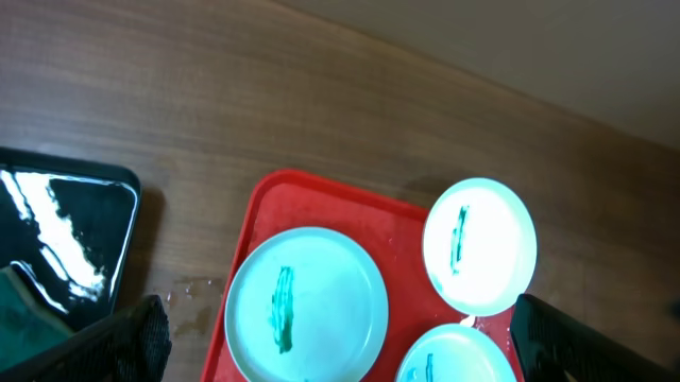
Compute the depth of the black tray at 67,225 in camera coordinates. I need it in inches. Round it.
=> 13
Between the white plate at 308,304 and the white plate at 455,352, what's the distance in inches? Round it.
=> 8
